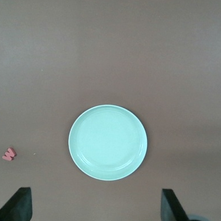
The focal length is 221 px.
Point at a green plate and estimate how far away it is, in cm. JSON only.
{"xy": [108, 142], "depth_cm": 57.4}
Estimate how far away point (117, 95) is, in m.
0.558
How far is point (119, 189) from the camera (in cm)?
59.9
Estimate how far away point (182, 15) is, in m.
0.521
